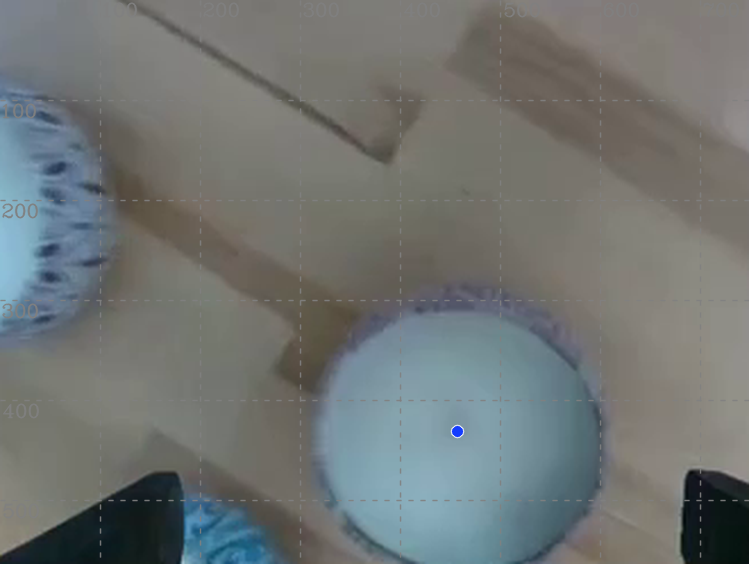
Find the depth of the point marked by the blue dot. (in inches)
6.0in
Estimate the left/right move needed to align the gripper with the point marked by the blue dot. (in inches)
Right by 0.2in
